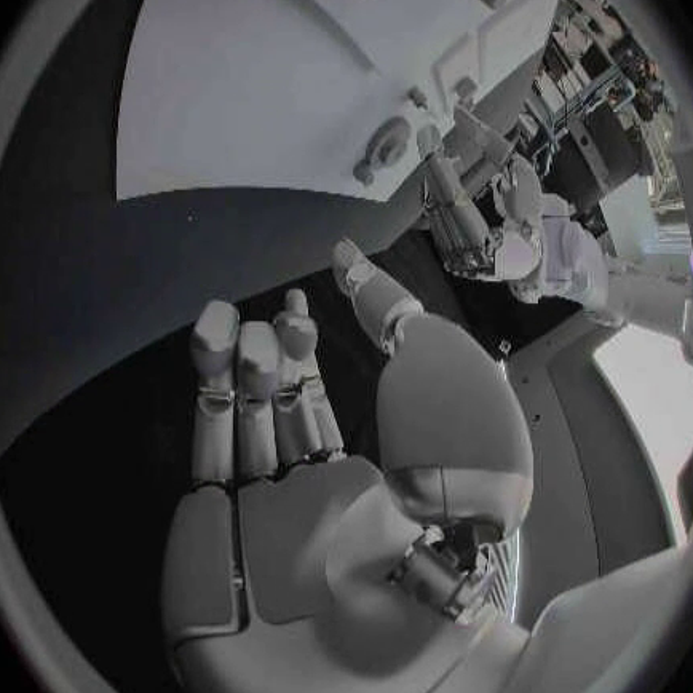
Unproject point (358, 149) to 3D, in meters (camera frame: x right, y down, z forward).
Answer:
(0.013, -0.174, 0.196)

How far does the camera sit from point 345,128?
159 mm

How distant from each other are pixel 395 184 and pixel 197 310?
1.172ft

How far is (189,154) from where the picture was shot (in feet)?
0.289

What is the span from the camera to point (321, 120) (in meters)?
0.136

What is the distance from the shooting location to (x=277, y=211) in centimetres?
21.5

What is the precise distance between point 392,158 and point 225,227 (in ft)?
0.667

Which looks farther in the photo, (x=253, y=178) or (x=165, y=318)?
(x=165, y=318)

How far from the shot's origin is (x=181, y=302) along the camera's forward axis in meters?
0.204

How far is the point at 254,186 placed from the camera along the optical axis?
161 millimetres

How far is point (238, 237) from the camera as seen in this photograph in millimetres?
203

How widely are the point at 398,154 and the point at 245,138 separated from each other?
0.192 meters

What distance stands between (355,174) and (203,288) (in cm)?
21.4

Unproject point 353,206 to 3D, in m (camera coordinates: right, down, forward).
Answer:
(0.012, -0.191, 0.334)

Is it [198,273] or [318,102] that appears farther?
[198,273]

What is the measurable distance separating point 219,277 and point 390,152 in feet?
0.781

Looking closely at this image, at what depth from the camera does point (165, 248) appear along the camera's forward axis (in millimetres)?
135

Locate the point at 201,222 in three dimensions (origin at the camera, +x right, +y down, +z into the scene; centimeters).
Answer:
(-12.7, -8.5, 14.9)

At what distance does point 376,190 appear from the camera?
311 mm

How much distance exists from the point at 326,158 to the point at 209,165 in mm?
118

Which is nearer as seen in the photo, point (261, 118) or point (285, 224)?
point (261, 118)

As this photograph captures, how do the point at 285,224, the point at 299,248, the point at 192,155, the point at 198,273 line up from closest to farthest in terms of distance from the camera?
the point at 192,155 < the point at 198,273 < the point at 285,224 < the point at 299,248

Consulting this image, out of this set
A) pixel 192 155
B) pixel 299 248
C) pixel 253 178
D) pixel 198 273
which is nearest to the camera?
pixel 192 155
